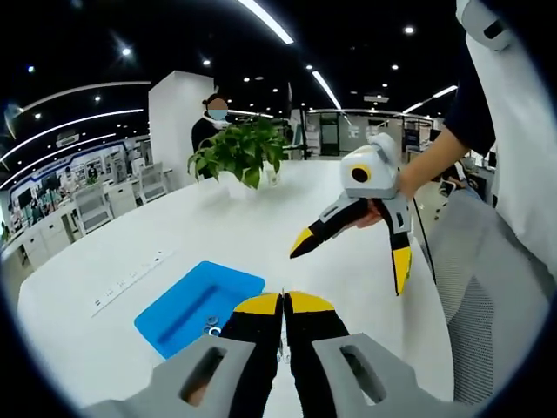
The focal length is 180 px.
(1) what depth is pixel (188, 332) at
Solution: 195 millimetres
(2) From the camera, how far is the container at (177, 319)?
Solution: 211 millimetres
(3) camera to the potted plant at (239, 153) distance pls
Solution: 609 millimetres
(4) How long would a straight line from pixel (297, 177) to pixel (335, 282) be?
Solution: 853 millimetres
(5) Length of the straight line joining the potted plant at (239, 153) and the container at (177, 319)?
Solution: 539 millimetres
(6) Need depth of pixel (335, 282) from the camera.
Solution: 289 millimetres
